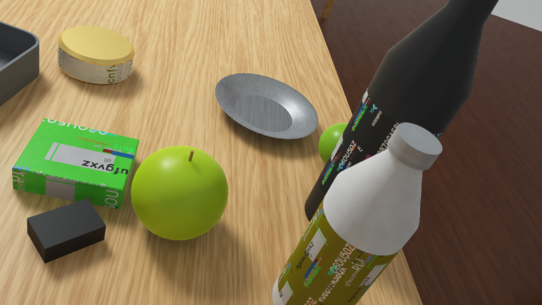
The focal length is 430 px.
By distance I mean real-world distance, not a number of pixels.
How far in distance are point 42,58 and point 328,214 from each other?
40.9 centimetres

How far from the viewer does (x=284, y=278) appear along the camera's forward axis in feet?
1.150

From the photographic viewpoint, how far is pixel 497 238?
1791 mm

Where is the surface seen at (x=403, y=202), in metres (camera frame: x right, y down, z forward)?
(0.083, 0.031, 0.271)

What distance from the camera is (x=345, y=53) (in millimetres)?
2770

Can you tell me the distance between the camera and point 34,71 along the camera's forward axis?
1.557 feet

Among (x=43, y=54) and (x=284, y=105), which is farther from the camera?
(x=284, y=105)

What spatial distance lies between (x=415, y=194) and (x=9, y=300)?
282 mm

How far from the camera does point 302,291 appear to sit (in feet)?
1.078

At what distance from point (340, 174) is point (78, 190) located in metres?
0.223

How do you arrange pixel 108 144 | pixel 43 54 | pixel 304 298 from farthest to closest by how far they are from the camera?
pixel 43 54
pixel 108 144
pixel 304 298

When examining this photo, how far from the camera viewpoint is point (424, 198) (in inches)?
72.29

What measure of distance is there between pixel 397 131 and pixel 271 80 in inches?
14.71

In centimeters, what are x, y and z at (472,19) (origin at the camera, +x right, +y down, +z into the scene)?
(14.7, -9.7, 31.7)

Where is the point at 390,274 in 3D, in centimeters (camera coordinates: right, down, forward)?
(11.9, 12.2, 43.3)

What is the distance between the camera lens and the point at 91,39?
0.514 meters

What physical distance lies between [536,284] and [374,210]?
1.735m

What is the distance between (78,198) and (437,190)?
70.61 inches

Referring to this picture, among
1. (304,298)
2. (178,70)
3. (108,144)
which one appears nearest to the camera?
(304,298)

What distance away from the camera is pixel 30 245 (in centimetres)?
33.3

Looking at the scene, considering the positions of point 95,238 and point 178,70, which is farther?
point 178,70

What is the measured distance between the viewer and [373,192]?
0.272 meters

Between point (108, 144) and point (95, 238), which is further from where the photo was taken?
point (108, 144)
